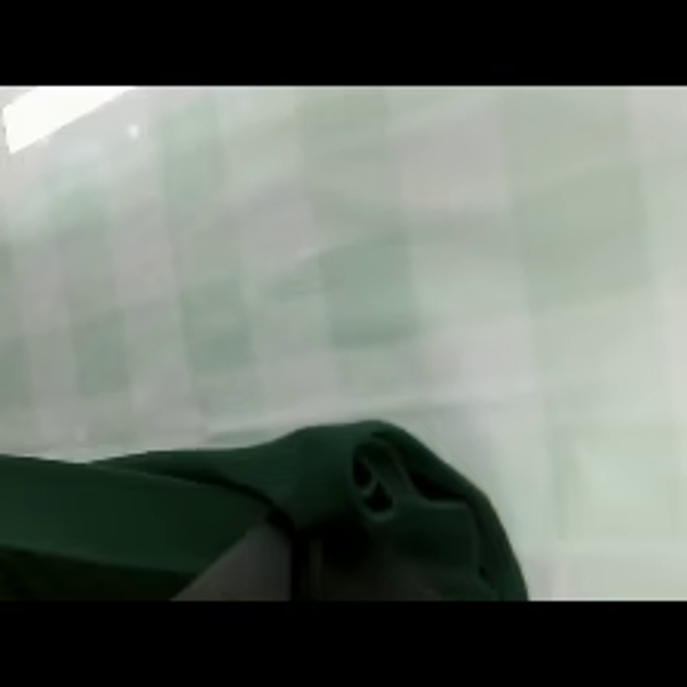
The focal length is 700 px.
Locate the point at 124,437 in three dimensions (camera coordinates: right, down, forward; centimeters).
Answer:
(-9.0, 2.9, 36.2)

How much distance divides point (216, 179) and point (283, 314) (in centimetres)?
6.9

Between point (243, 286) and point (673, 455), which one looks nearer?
point (673, 455)

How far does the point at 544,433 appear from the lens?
24.6 cm

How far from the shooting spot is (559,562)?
24.7cm

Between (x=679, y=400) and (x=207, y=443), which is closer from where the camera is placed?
(x=679, y=400)

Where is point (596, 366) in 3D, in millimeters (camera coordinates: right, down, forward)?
(100, -5, 235)

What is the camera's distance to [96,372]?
0.368 m

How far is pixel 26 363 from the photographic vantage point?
399mm

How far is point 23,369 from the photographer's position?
0.401m

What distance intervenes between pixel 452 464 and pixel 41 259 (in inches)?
9.85

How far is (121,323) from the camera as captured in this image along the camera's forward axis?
35.4cm

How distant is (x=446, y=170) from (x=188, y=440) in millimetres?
170

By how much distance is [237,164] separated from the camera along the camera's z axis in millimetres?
306

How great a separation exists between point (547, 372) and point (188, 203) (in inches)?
6.95

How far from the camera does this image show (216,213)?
0.315 metres

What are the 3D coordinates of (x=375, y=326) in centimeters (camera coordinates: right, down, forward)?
(3.1, -2.2, 27.8)

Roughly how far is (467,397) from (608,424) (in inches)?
1.93

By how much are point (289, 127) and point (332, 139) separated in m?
0.022

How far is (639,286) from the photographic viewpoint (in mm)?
226

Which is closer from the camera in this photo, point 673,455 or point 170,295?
point 673,455
